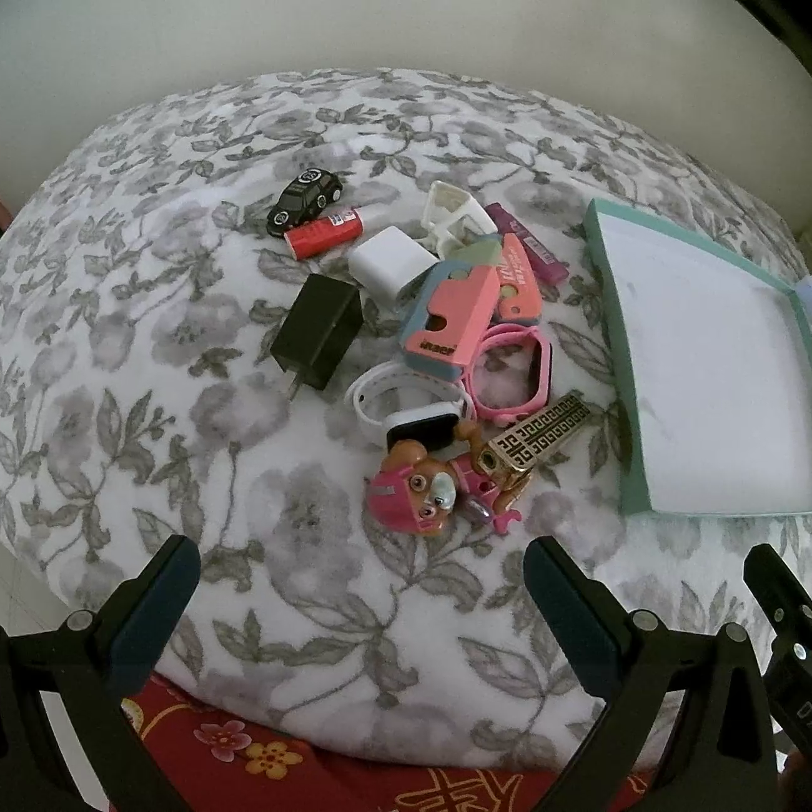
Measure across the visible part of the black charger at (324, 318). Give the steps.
True size ≈ 5.5 cm
Edges: (295, 373), (345, 282)
Size in pixels = √((345 - 295)² + (373 - 282)²) = 104 px
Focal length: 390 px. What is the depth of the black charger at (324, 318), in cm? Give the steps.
Distance from the camera = focal length × true size / size in pixels = 390 × 5.5 / 104 = 20.6 cm
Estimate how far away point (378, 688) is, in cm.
16.8
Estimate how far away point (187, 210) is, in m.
0.285
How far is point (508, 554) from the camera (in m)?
0.183
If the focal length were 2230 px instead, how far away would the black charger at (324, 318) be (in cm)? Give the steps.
Distance from the camera = focal length × true size / size in pixels = 2230 × 5.5 / 104 = 117.9 cm
